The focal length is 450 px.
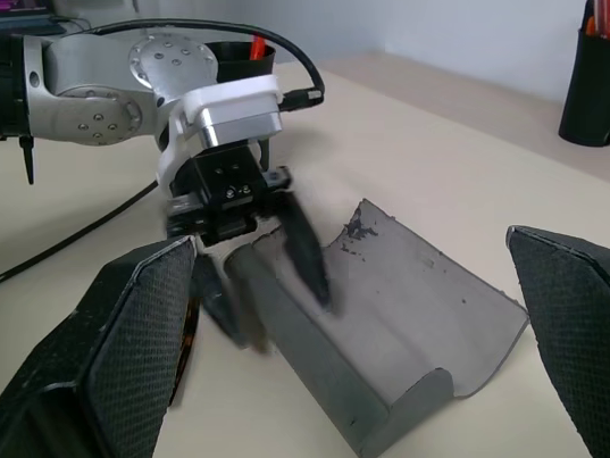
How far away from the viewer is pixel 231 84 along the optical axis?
0.231 m

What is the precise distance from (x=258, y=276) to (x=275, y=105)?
10.3 cm

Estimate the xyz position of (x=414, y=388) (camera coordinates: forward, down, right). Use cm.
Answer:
(20.4, 7.2, 5.0)

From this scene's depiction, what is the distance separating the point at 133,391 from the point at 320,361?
169 millimetres

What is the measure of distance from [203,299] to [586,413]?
20.8 cm

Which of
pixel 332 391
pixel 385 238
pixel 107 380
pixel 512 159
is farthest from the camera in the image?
pixel 512 159

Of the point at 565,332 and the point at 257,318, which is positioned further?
the point at 257,318

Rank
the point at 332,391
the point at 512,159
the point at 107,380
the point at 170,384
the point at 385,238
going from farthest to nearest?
1. the point at 512,159
2. the point at 385,238
3. the point at 332,391
4. the point at 170,384
5. the point at 107,380

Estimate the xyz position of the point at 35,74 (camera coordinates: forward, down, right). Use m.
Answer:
(0.253, -0.088, -0.154)

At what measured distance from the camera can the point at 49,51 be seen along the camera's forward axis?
259 millimetres

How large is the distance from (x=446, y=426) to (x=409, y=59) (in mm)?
747

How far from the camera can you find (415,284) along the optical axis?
0.294m

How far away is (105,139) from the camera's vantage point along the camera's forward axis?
0.284m

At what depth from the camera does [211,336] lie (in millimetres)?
271

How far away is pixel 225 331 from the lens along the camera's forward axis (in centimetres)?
25.5

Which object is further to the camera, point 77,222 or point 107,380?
point 77,222

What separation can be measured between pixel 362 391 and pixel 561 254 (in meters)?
0.145

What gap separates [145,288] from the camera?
0.075 metres

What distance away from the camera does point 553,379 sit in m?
0.084

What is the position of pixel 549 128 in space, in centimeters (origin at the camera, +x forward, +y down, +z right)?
(55.1, -12.4, 30.4)

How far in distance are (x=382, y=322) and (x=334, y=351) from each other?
2.29 inches

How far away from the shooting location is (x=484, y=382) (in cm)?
23.9

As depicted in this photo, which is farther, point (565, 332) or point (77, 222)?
point (77, 222)
